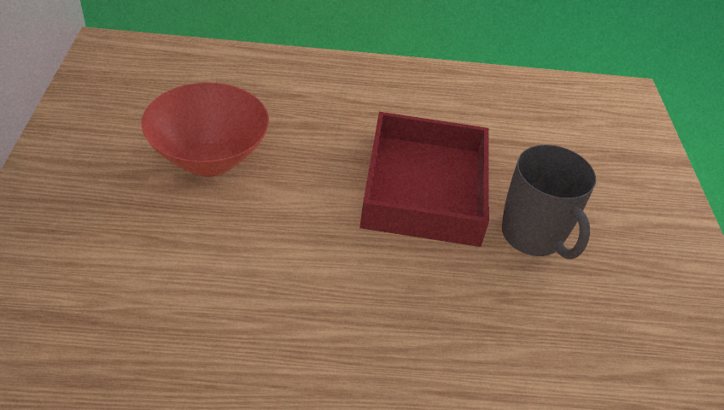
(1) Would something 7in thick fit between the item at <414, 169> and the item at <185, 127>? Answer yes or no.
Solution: No
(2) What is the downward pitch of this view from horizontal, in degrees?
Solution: 45
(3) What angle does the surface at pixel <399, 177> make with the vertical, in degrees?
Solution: 90
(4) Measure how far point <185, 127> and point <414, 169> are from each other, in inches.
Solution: 11
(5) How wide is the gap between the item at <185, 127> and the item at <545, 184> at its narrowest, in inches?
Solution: 10
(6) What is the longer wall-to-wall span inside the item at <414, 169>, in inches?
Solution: 6
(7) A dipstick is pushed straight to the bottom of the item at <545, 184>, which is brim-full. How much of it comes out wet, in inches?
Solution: 4
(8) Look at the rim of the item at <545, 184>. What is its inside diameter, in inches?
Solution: 3
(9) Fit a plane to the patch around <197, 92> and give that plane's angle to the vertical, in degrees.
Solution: 26
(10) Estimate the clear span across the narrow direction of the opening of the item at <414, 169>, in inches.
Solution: 5
